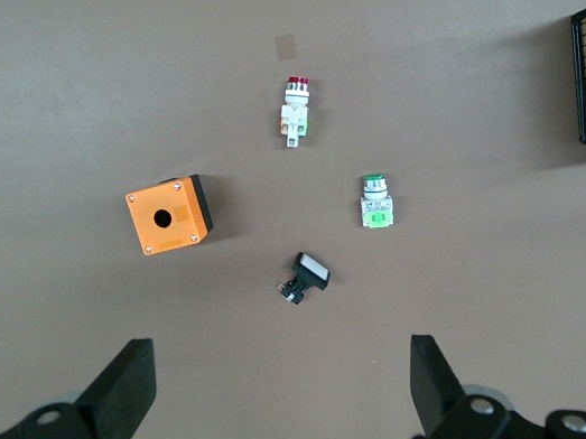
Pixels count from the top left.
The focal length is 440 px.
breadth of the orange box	8.7 centimetres.
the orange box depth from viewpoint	50.4 centimetres.
